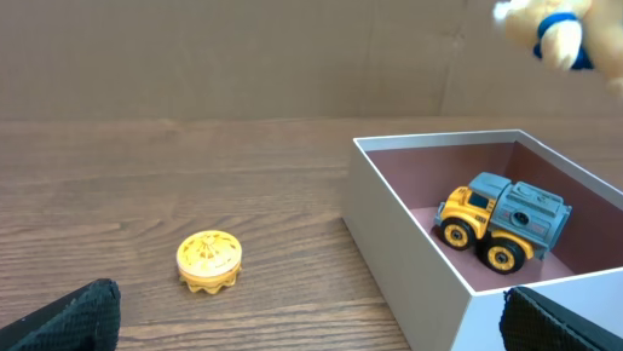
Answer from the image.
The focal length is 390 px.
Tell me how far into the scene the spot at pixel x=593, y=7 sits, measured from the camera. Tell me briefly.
24.5 cm, roughly.
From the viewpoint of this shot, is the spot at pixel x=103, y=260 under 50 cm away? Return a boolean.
true
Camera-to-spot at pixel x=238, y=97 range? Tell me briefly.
Somewhere near 59.1 cm.
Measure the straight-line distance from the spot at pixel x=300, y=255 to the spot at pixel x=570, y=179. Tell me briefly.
Around 25.7 cm, point to point.
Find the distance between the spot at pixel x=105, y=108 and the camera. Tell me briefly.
It's roughly 56.1 cm from the lens.
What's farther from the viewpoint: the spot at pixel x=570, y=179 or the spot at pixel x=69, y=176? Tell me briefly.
That would be the spot at pixel x=69, y=176.
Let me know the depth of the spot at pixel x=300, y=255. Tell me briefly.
That's 35.9 cm.
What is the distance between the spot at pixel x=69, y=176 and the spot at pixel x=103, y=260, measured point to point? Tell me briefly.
15.9 cm
